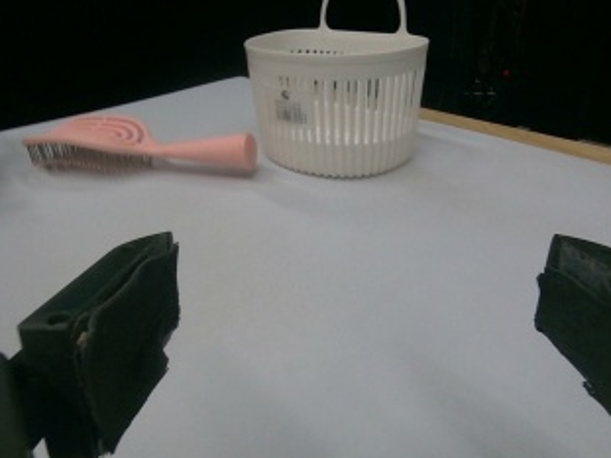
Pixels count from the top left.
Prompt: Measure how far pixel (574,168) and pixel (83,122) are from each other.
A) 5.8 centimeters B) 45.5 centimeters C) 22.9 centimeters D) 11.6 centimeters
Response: B)

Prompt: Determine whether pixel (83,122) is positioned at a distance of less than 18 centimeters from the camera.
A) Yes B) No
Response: B)

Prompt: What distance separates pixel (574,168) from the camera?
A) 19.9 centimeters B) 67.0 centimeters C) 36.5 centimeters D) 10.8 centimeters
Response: C)

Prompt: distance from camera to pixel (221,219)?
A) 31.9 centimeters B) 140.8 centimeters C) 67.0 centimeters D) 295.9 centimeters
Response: A)

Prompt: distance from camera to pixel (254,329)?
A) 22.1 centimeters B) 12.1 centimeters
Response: A)

